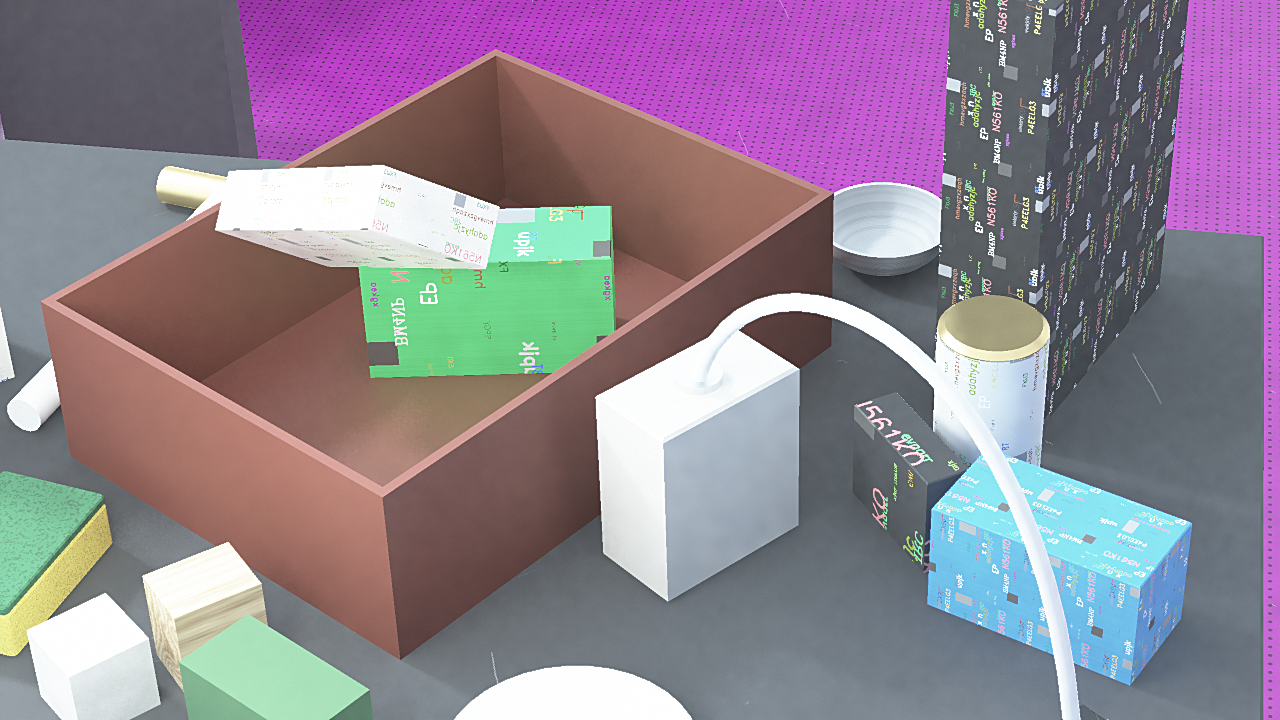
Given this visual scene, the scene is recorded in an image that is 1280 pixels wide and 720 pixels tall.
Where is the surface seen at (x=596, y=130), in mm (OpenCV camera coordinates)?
(-30, -157, 1815)

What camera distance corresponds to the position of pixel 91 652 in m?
1.47

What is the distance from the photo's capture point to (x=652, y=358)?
5.271 feet

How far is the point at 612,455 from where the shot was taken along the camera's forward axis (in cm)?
153.8

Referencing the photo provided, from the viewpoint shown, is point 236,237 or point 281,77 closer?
point 236,237

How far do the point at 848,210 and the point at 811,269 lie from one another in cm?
16.7

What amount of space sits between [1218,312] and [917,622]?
0.38 m

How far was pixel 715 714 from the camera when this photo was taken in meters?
1.48

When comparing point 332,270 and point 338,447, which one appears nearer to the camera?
point 338,447

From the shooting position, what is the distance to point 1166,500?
162.3 cm

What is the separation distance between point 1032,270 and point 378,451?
0.42 metres

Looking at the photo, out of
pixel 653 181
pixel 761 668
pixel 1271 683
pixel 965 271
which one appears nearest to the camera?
pixel 761 668

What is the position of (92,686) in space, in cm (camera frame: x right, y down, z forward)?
(-30.2, 18.0, 146.3)

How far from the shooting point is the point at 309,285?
5.883 feet

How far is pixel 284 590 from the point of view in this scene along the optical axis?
1.58 m

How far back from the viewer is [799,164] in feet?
11.27

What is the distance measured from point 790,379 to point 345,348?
36.7 cm
